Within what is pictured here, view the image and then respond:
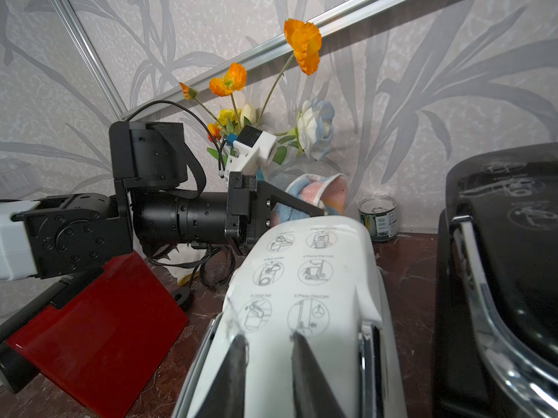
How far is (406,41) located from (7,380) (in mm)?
704

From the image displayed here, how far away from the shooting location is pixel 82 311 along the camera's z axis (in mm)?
329

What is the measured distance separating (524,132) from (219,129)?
0.54 meters

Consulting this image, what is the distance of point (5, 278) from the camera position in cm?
18.2

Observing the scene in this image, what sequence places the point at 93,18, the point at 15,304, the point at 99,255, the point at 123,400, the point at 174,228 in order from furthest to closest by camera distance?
1. the point at 93,18
2. the point at 15,304
3. the point at 123,400
4. the point at 174,228
5. the point at 99,255

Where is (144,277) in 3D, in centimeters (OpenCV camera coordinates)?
(-24.5, 11.6, 41.5)

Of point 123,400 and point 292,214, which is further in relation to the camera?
point 123,400

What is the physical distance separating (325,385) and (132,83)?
2.773 ft

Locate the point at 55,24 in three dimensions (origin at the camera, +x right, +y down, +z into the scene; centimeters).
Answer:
(-60.7, -46.8, 61.1)

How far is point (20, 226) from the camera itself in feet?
0.59

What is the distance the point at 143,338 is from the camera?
1.299 ft

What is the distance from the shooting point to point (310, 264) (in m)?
0.16

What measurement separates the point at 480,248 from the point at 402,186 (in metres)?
0.40

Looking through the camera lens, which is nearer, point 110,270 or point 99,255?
point 99,255

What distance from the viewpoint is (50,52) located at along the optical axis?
1.972 ft

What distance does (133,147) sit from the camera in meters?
0.22

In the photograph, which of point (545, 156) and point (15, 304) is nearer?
point (545, 156)

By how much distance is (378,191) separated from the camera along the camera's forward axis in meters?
0.53

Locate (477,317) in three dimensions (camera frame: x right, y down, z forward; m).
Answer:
(0.094, 0.048, 0.117)

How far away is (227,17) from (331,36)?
0.718ft

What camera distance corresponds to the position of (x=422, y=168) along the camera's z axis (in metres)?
0.47

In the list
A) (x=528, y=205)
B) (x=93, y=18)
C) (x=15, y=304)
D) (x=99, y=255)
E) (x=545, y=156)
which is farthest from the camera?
(x=93, y=18)

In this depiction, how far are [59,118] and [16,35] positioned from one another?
187 millimetres
